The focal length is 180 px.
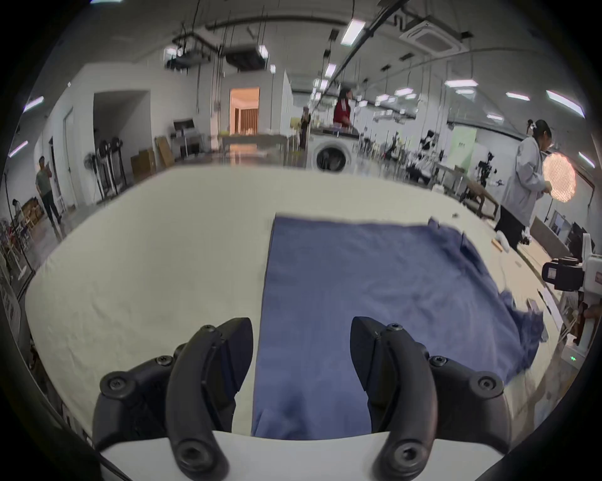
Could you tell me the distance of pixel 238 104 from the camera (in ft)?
16.743

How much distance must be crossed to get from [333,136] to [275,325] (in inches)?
80.39

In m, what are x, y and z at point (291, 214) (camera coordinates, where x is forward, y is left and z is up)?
(0.467, 0.026, 0.068)

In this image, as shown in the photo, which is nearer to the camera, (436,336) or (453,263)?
(436,336)

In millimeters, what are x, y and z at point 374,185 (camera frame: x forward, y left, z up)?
(803, -362, 271)

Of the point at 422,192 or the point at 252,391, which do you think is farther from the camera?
the point at 422,192

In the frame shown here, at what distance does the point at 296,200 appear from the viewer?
0.549 metres

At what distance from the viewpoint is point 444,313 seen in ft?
0.769

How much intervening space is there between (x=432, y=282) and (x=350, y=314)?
0.206 meters

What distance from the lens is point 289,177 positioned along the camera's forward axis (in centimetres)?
76.2

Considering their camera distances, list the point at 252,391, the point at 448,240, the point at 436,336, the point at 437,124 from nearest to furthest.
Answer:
the point at 252,391 → the point at 436,336 → the point at 448,240 → the point at 437,124

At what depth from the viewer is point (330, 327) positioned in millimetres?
222

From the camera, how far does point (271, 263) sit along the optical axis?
0.312 metres

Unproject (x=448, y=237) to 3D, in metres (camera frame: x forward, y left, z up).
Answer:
(0.396, -0.419, 0.008)

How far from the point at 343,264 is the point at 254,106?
728.6 centimetres

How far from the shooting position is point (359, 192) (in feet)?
2.244

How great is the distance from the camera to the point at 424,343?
193mm

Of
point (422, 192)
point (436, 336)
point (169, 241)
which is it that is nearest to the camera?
point (436, 336)

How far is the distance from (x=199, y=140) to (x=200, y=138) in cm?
6.3

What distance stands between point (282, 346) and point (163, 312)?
0.606 feet

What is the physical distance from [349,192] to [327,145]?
1.465 meters

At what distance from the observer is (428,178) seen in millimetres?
3935

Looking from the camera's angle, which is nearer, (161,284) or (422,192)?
(161,284)
